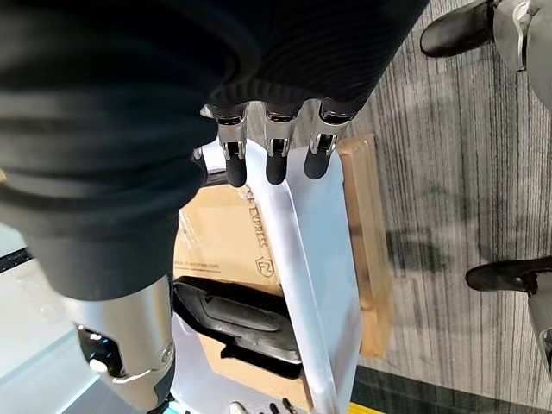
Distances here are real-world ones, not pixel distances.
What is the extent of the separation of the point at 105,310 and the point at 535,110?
647mm

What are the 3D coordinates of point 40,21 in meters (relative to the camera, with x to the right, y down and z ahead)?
(-0.032, -0.028, 0.038)

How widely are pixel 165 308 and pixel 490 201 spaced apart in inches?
24.87

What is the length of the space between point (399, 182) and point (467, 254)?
7.97 inches

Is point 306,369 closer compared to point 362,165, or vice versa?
point 306,369

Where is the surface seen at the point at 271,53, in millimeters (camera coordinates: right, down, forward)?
(2, -39, 63)

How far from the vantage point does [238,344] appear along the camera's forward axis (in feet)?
1.361

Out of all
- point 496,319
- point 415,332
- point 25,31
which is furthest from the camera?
point 415,332

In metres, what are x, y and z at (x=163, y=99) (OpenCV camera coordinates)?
(-0.019, -0.023, 0.051)

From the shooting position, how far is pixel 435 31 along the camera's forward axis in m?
0.457

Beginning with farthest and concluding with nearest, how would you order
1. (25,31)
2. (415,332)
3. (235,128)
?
1. (415,332)
2. (235,128)
3. (25,31)

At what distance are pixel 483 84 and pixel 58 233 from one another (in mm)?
626

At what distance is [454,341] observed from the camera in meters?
0.638

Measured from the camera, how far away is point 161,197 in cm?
6.2

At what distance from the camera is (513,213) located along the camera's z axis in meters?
0.504

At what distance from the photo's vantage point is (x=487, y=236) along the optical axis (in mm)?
535

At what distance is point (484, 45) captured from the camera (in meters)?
0.441

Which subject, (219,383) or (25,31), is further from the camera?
(219,383)

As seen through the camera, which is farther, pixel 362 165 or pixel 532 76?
pixel 362 165

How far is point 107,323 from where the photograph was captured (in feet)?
0.240

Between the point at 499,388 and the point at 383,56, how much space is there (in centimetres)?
87.6

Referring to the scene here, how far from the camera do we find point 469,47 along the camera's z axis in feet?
1.465

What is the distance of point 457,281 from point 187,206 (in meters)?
0.591
